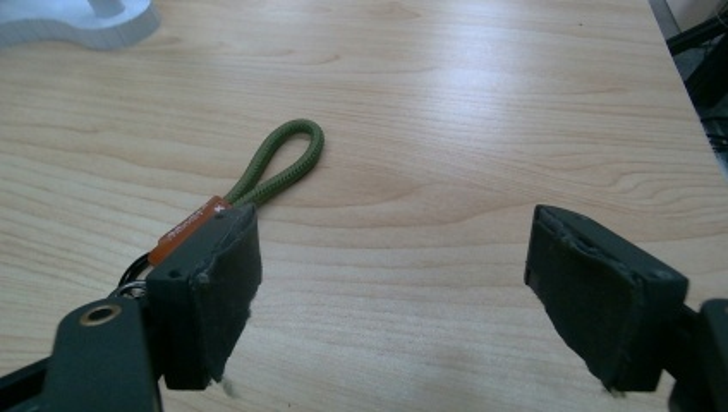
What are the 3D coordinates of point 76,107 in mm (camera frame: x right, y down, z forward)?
(-174, -60, 225)

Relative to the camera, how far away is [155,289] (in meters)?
0.064

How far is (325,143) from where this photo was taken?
0.203m

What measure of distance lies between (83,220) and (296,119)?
11.7 centimetres

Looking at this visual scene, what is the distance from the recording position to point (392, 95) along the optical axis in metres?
0.225

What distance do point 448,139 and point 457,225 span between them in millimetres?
55

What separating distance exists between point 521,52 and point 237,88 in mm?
187

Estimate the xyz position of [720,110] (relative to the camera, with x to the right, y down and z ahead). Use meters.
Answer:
(1.041, -0.277, 1.083)

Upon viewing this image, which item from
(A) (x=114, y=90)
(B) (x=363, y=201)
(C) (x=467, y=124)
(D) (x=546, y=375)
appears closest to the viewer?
(D) (x=546, y=375)

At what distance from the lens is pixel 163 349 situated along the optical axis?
67 mm

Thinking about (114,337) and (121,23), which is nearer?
(114,337)

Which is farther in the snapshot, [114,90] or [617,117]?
[114,90]

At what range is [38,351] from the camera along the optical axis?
0.468 feet

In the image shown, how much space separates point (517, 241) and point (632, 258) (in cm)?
9.9

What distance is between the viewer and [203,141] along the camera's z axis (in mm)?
206

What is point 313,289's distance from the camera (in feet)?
0.509

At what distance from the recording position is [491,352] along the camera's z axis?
0.139m
